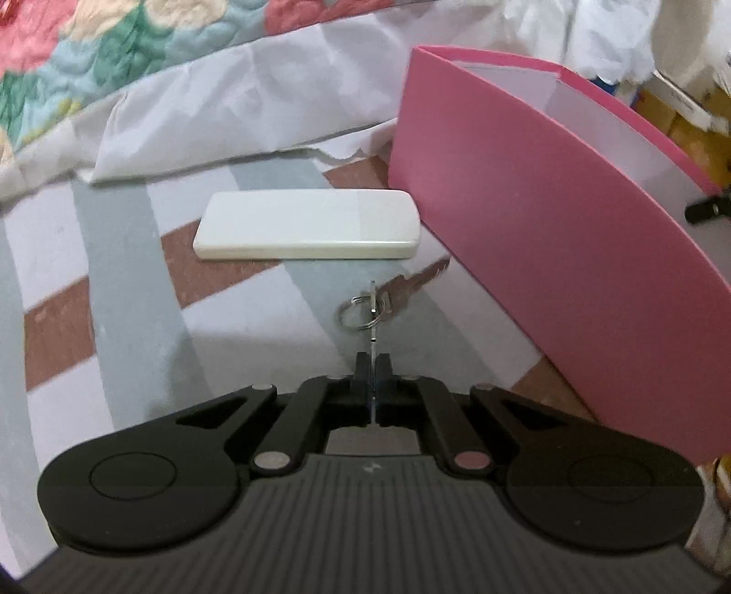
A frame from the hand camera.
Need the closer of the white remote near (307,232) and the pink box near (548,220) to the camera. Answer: pink box
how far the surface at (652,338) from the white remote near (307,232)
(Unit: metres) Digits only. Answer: 0.193
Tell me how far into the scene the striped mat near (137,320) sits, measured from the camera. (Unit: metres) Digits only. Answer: 0.169
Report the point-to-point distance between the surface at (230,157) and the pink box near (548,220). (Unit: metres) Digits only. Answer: 0.224
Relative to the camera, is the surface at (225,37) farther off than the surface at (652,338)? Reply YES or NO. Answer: YES
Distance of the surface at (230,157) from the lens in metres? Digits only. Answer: 0.237
